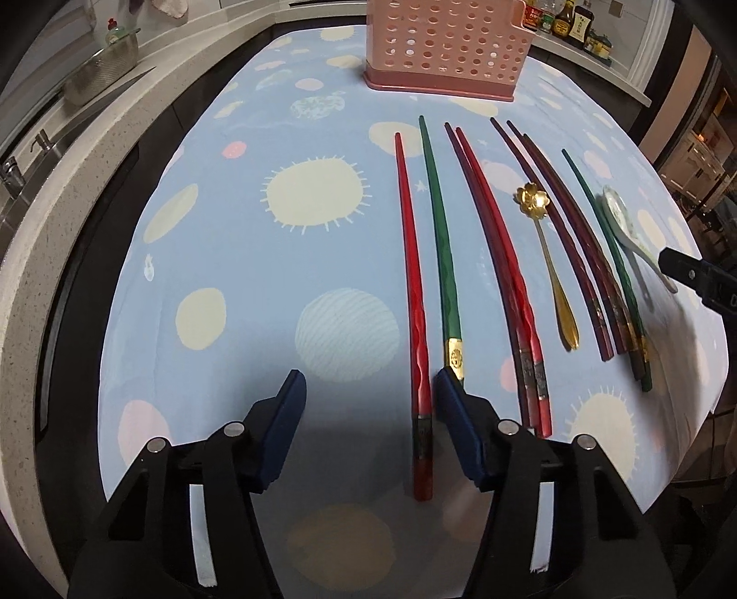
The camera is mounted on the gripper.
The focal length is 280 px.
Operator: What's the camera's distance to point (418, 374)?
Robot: It's roughly 0.12 meters from the lens.
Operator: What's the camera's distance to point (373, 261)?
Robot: It's roughly 0.15 meters from the lens.
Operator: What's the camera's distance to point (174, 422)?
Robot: It's roughly 0.11 meters from the lens.
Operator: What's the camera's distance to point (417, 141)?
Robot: It's roughly 0.20 meters from the lens.
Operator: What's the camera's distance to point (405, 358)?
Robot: It's roughly 0.13 meters from the lens.
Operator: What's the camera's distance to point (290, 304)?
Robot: It's roughly 0.14 meters from the lens.
